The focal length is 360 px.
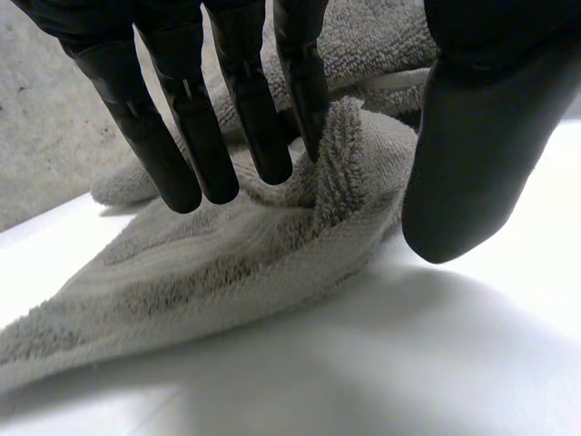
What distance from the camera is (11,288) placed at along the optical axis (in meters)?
0.332

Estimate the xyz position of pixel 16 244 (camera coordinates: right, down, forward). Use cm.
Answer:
(-33.9, 2.9, 43.6)

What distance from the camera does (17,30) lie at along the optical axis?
493 millimetres

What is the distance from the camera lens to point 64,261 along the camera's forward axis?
13.94 inches

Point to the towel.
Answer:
[227, 263]

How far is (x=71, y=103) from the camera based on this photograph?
54.3cm

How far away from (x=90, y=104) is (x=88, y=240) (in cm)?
28.8

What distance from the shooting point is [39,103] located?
0.516 meters

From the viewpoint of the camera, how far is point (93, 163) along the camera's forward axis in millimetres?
572

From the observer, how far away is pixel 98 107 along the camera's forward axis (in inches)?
22.41

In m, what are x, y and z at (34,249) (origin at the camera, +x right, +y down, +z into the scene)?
(-0.294, 0.032, 0.404)

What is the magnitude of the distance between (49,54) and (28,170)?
17.3cm

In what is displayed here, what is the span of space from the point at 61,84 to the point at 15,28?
0.265ft

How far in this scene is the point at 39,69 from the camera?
0.513m
